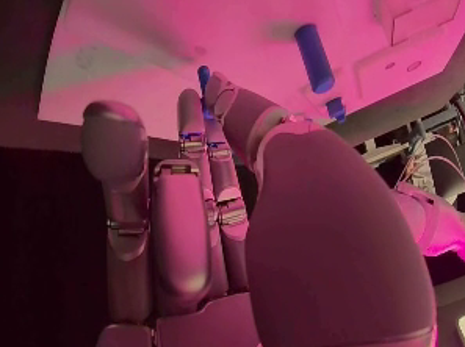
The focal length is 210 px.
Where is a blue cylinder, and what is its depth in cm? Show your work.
Location: (312, 50)
Endpoints: (303, 25), (325, 90)
Apparent size = sqrt((325 - 303)**2 + (90 - 25)**2) = 69 px
Actual size ~ 4.0 cm
Depth = focal length * actual size / apparent size = 210 * 4.0 / 69 = 12.2 cm
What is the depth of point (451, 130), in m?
1.064
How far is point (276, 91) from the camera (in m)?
0.218
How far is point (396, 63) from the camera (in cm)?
21.0
